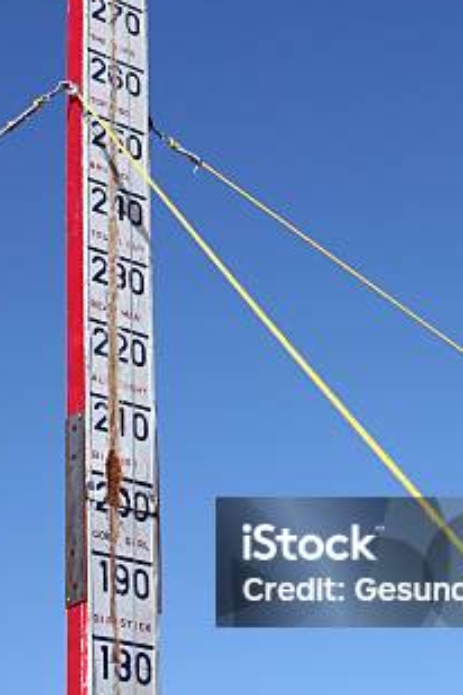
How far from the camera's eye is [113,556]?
11.9 metres

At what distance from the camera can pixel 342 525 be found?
51.1 ft

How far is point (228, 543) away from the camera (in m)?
15.5

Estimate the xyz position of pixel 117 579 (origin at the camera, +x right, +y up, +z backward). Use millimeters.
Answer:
(-842, -1721, -11919)

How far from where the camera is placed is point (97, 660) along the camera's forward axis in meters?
11.6

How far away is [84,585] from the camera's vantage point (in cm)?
1172

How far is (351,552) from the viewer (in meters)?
15.3

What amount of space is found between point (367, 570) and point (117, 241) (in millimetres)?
4395

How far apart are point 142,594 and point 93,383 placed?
5.42ft

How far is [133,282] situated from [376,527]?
4.29 m

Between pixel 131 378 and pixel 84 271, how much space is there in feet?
3.04

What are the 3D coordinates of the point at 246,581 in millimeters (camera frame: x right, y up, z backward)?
(140, -2221, -15162)

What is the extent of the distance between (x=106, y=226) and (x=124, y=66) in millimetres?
1601

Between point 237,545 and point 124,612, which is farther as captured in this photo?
point 237,545

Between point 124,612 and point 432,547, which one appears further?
point 432,547

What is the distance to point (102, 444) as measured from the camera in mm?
12199

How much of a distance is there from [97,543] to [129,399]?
124 centimetres

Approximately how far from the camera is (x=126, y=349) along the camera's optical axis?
12.7 m

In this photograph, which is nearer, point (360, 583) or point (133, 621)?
point (133, 621)

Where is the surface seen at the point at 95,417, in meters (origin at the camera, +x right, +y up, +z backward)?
(-1.04, -0.53, -12.24)

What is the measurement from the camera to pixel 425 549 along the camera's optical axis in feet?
51.3
